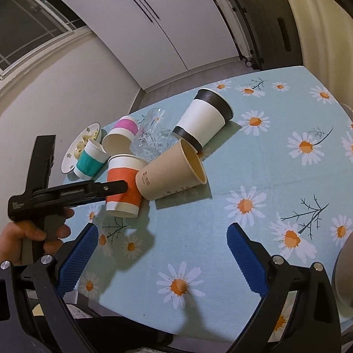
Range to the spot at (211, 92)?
about 23 cm
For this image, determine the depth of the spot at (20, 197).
about 13 cm
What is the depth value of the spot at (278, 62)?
about 69 cm
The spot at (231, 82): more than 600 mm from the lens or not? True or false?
false
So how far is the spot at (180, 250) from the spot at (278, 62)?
about 112 cm
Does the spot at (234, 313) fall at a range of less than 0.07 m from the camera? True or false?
false
